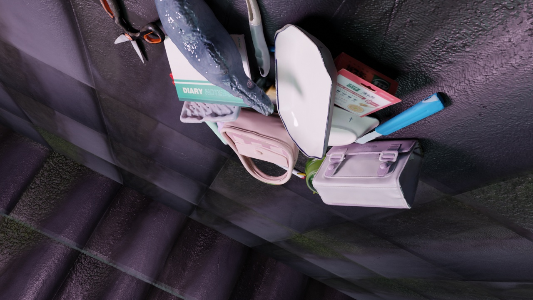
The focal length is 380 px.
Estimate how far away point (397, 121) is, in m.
0.711
